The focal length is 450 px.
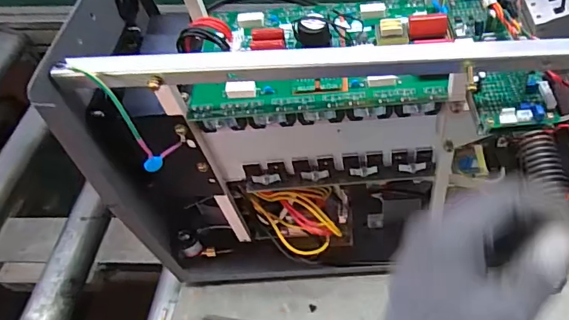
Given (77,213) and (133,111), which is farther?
(77,213)

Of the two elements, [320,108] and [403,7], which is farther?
[403,7]

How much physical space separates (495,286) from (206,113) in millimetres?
246

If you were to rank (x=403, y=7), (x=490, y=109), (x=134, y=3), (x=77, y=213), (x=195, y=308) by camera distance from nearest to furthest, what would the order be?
(x=490, y=109)
(x=403, y=7)
(x=134, y=3)
(x=195, y=308)
(x=77, y=213)

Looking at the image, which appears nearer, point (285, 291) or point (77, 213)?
point (285, 291)

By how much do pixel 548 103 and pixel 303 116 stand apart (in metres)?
0.195

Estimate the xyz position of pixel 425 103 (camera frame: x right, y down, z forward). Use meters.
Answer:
(0.113, -0.045, 0.340)

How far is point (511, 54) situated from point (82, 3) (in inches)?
13.20

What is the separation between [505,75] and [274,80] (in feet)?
0.618

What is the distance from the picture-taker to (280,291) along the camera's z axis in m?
0.540

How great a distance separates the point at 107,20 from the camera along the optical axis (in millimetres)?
414

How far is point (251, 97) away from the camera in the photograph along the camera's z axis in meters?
0.365

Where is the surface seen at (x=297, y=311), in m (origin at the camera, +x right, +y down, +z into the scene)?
(0.019, 0.165, 0.517)

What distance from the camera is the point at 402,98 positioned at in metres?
0.339

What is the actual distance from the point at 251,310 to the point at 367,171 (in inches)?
8.57

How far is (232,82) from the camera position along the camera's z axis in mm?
364

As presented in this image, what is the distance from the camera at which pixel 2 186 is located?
2.391 feet

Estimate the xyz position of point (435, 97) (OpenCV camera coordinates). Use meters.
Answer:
(0.119, -0.049, 0.333)

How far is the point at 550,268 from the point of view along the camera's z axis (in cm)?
19.4

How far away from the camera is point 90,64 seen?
33.9 cm

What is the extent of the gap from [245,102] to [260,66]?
0.106 ft

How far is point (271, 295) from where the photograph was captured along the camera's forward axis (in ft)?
1.764

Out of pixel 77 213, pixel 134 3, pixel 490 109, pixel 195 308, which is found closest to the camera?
pixel 490 109
